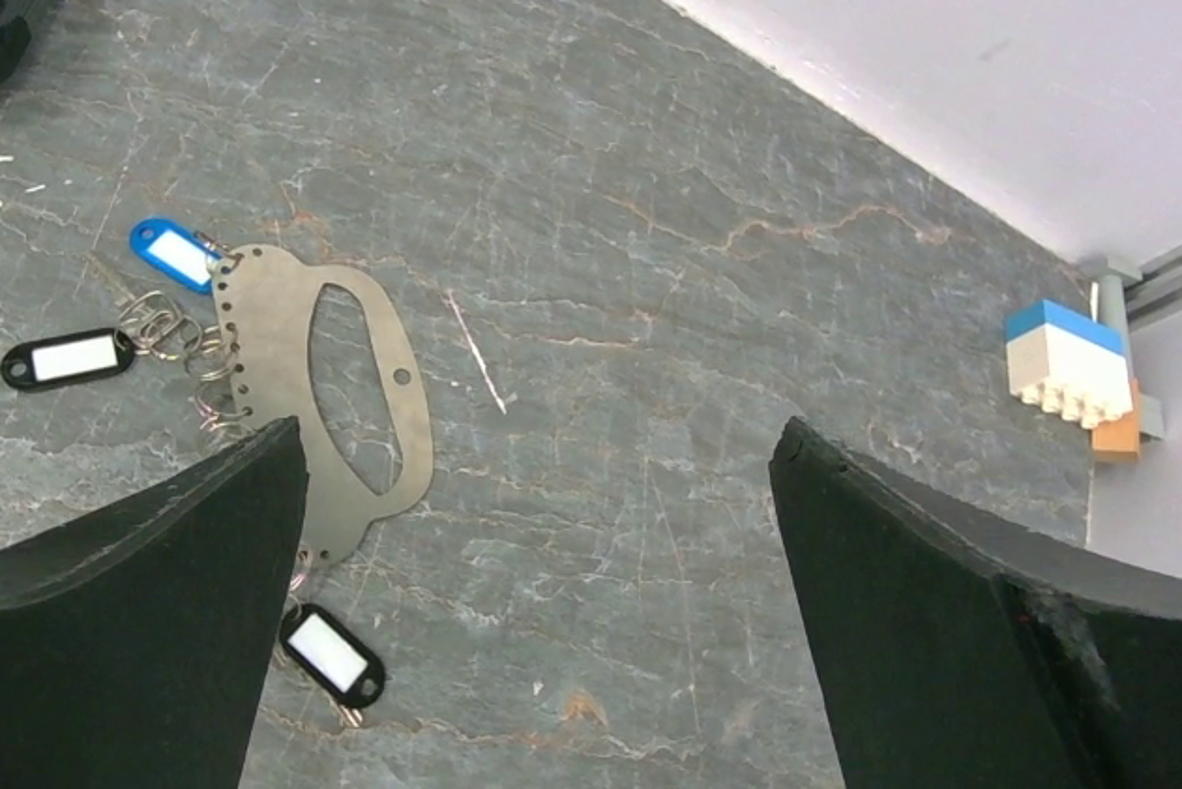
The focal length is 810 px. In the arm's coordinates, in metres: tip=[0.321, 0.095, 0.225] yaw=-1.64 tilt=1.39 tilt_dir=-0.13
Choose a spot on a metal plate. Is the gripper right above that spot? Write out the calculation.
Metal plate: at (266, 283)
Where the gripper would land: (367, 616)
Offset right in the image ~ -0.061 m
Offset up in the image ~ 0.143 m
Image right, in the arm's axes = (cos(yaw), sin(yaw)) = (cos(-1.64), sin(-1.64)) = (-0.069, -0.998)
Image up, in the arm's axes = (-sin(yaw), cos(yaw)) = (0.998, -0.069)
Move = offset right * image right + offset up * image up = -0.061 * (-0.069, -0.998) + 0.143 * (0.998, -0.069) = (0.147, 0.051) m
Goal = tip + move = (0.321, 0.095) + (0.147, 0.051) = (0.468, 0.146) m
Length of the move = sqrt(0.147**2 + 0.051**2) = 0.156 m
Lined up (within 0.02 m)? 0.156 >= 0.02, so no
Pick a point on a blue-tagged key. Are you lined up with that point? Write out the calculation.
Blue-tagged key: at (167, 246)
Where the gripper would land: (367, 616)
Offset right in the image ~ -0.106 m
Offset up in the image ~ 0.152 m
Image right, in the arm's axes = (cos(yaw), sin(yaw)) = (cos(-1.64), sin(-1.64)) = (-0.069, -0.998)
Image up, in the arm's axes = (-sin(yaw), cos(yaw)) = (0.998, -0.069)
Move = offset right * image right + offset up * image up = -0.106 * (-0.069, -0.998) + 0.152 * (0.998, -0.069) = (0.159, 0.095) m
Goal = tip + move = (0.321, 0.095) + (0.159, 0.095) = (0.480, 0.190) m
Length of the move = sqrt(0.159**2 + 0.095**2) = 0.185 m
Lined up (within 0.02 m)? 0.185 >= 0.02, so no
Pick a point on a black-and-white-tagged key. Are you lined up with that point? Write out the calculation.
Black-and-white-tagged key: at (85, 357)
Where the gripper would land: (367, 616)
Offset right in the image ~ -0.126 m
Offset up in the image ~ 0.095 m
Image right, in the arm's axes = (cos(yaw), sin(yaw)) = (cos(-1.64), sin(-1.64)) = (-0.069, -0.998)
Image up, in the arm's axes = (-sin(yaw), cos(yaw)) = (0.998, -0.069)
Move = offset right * image right + offset up * image up = -0.126 * (-0.069, -0.998) + 0.095 * (0.998, -0.069) = (0.104, 0.119) m
Goal = tip + move = (0.321, 0.095) + (0.104, 0.119) = (0.425, 0.214) m
Length of the move = sqrt(0.104**2 + 0.119**2) = 0.158 m
Lined up (within 0.02 m)? 0.158 >= 0.02, so no
